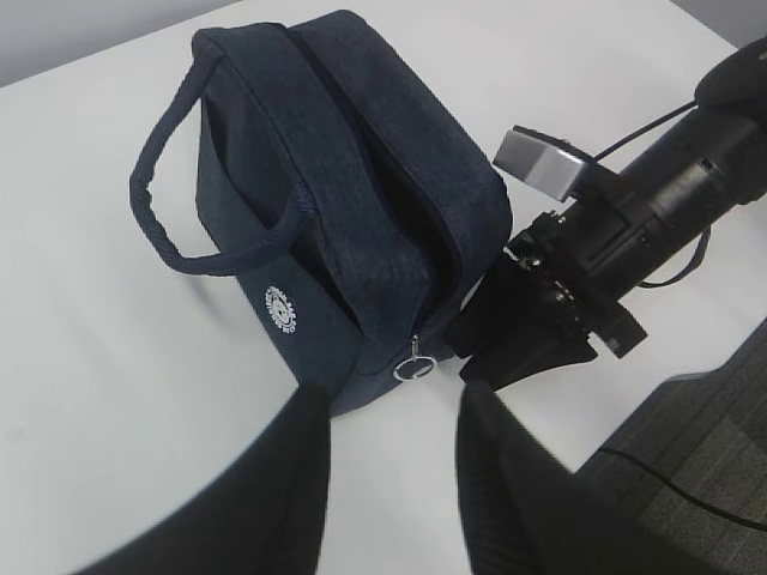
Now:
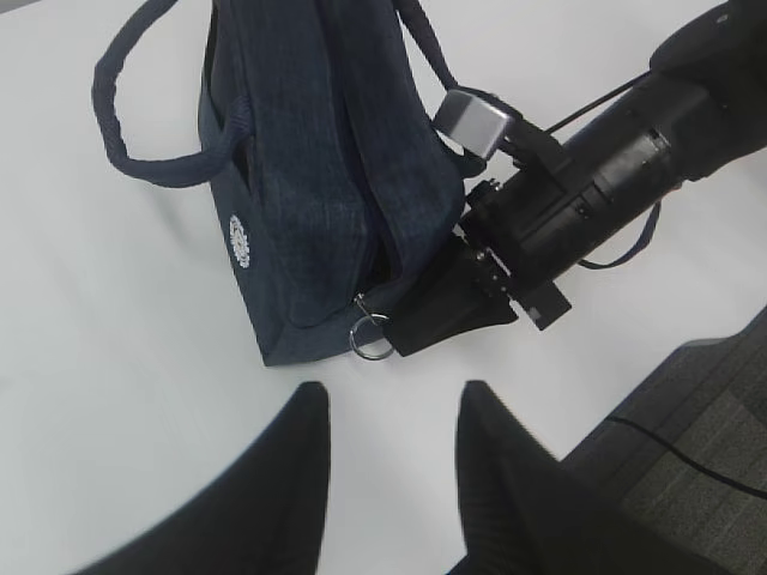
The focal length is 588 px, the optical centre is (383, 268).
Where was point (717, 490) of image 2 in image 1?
[720, 519]
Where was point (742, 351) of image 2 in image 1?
[739, 378]
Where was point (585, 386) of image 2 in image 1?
[577, 422]
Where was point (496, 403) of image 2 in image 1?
on the gripper
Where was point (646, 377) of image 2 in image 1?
[635, 412]
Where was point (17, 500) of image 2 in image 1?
[38, 545]
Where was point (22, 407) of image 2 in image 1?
[42, 456]
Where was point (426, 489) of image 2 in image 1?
[427, 526]
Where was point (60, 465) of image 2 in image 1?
[78, 511]
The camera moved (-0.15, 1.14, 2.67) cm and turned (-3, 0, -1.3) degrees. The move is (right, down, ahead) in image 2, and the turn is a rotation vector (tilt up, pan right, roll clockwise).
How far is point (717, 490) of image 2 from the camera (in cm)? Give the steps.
Match in image 1: (720, 519)
Lens distortion: small
Without the rotation = (720, 519) rotated by (3, 0, 1.3) degrees = (708, 491)
Disparity in x = 708 - 717 = -9 px, too small to triangulate
Depth by eye: about 121.8 cm
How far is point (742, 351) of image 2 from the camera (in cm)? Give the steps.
Match in image 1: (739, 378)
Lens distortion: small
Without the rotation = (739, 378) rotated by (3, 0, 1.3) degrees = (734, 354)
Disparity in x = 734 - 742 = -8 px, too small to triangulate
Depth by eye: about 138.6 cm
